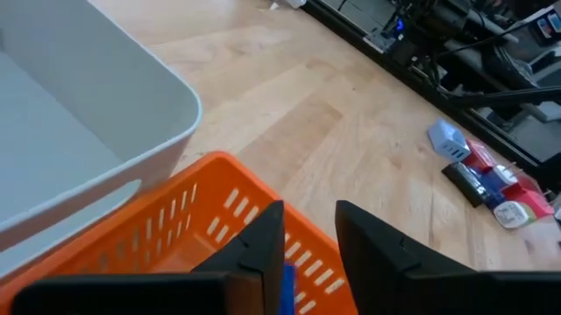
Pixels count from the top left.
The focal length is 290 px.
left or right of the jaws: the orange tray at column 189, row 222 Answer: left
With 2.4 inches more along my pointing direction, would I still be short of the orange tray at column 189, row 222? Write 1 for yes and 0 for no. Answer: 0
